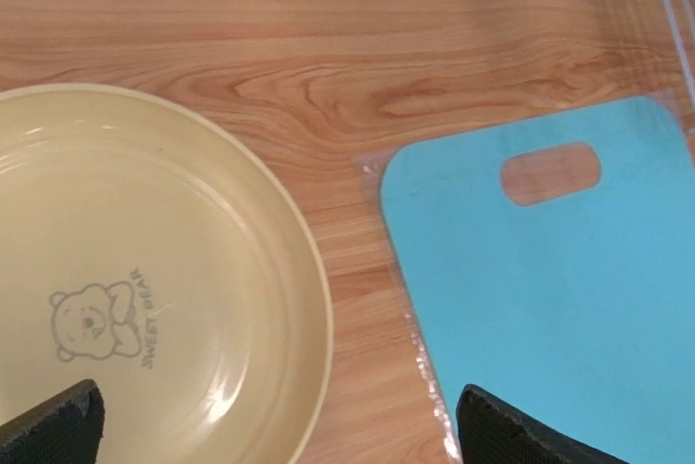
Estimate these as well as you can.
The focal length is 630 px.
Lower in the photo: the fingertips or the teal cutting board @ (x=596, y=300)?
the fingertips
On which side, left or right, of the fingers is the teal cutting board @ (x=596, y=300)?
right
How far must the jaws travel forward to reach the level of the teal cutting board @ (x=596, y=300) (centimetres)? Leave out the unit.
17.3
